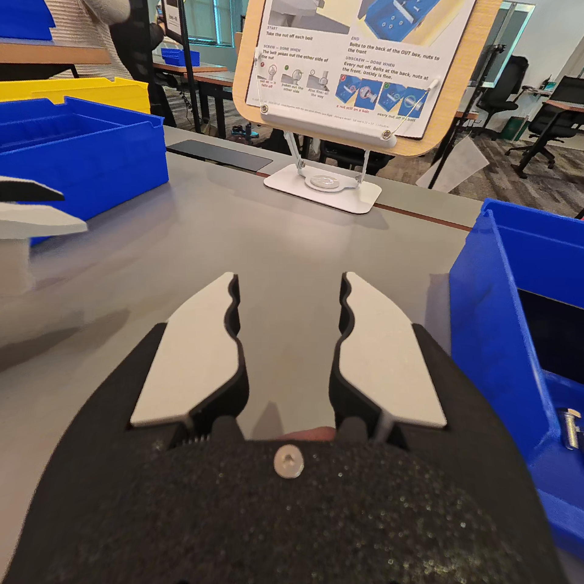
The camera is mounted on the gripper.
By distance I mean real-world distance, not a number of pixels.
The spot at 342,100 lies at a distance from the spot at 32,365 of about 478 mm.
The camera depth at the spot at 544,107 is 3370 mm.
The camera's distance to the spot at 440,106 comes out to 335 mm.
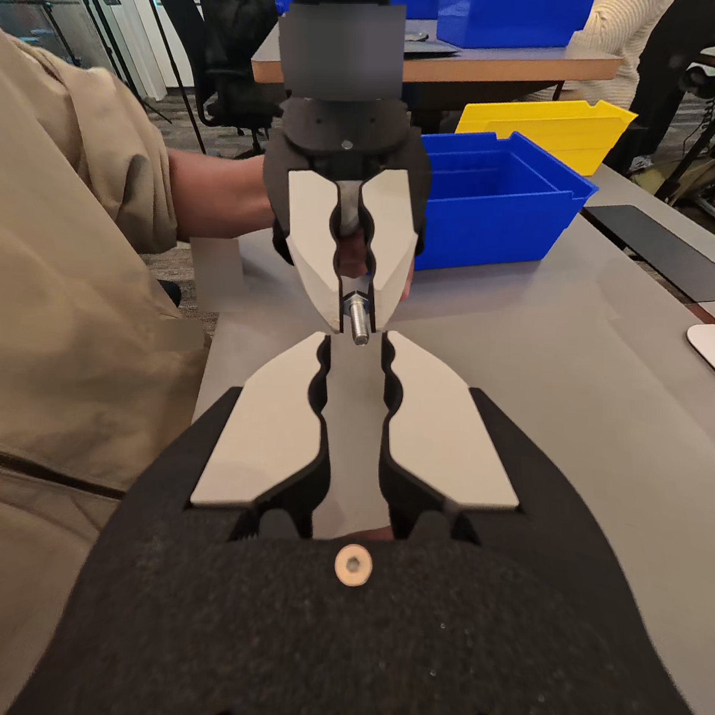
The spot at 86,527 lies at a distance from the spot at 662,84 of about 1803 mm.
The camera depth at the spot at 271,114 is 1782 mm.
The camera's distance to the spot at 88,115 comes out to 270 mm.
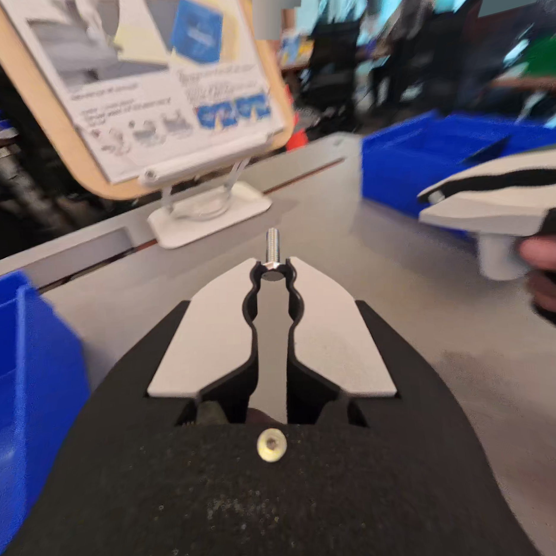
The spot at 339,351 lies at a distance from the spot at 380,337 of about 16 mm.
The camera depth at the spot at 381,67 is 3003 mm.
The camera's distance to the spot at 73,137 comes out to 280 mm.
